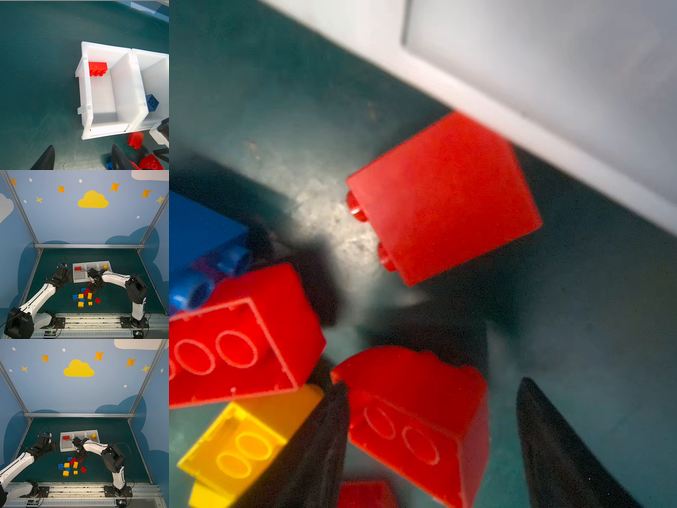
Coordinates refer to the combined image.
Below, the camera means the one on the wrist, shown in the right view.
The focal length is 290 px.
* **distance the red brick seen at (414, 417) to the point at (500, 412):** 47 mm
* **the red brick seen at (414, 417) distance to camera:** 85 mm
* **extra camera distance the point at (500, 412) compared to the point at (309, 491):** 42 mm
